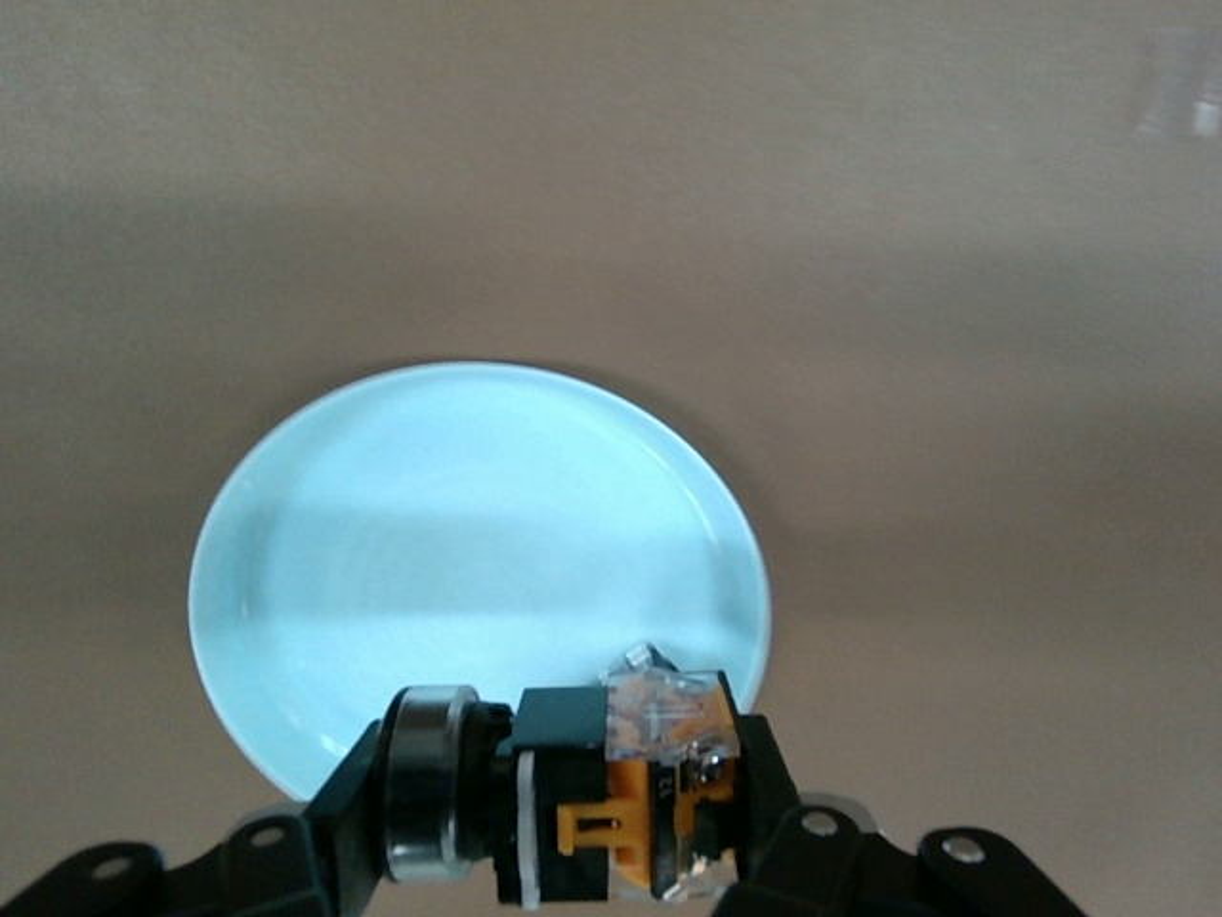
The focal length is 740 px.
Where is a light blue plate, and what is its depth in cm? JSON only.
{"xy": [489, 526], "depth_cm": 23.9}
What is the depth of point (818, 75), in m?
0.202
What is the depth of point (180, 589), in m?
0.241
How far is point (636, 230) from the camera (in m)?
0.213
